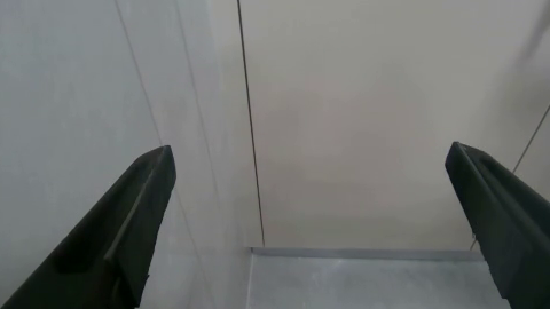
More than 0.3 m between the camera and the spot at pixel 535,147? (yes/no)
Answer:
Yes.
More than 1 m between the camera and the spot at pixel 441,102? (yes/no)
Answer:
No.
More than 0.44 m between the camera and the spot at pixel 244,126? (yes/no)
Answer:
Yes.
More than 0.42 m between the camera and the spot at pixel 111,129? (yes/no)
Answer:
No.
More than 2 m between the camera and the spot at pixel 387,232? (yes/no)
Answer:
No.
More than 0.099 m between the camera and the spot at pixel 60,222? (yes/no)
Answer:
Yes.
